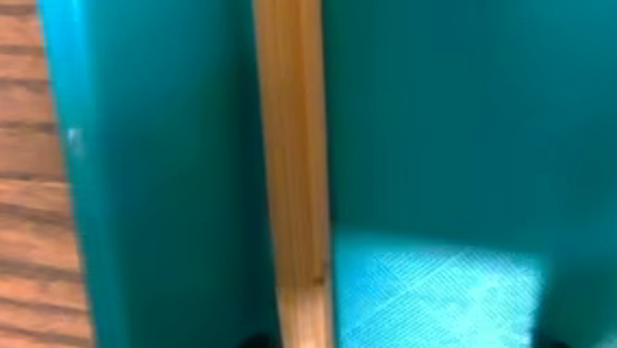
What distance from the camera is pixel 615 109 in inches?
2.99

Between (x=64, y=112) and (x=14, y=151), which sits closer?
(x=64, y=112)

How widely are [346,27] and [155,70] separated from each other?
21mm

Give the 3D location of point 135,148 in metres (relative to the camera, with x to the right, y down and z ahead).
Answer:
(-0.018, -0.003, 0.078)

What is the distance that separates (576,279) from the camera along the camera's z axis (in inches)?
3.43

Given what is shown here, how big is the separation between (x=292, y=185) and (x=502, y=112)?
27 millimetres

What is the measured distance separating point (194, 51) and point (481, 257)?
0.143 ft

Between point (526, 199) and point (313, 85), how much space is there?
0.096 ft

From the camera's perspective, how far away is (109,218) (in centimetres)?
8.0

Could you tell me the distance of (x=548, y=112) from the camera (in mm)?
78

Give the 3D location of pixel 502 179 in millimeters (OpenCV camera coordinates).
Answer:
(24, 1, 84)

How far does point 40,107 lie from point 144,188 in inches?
0.98

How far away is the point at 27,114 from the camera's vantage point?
0.098 m

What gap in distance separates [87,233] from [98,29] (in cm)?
2.3

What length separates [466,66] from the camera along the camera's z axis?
79 mm

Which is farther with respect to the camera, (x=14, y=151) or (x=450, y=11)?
(x=14, y=151)

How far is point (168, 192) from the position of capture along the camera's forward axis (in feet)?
0.274

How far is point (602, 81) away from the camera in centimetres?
7.5

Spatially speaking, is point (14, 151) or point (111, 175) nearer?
point (111, 175)

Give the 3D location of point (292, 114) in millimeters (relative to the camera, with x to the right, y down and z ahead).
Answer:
(-2, -7, 85)

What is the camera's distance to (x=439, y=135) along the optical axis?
0.084 meters
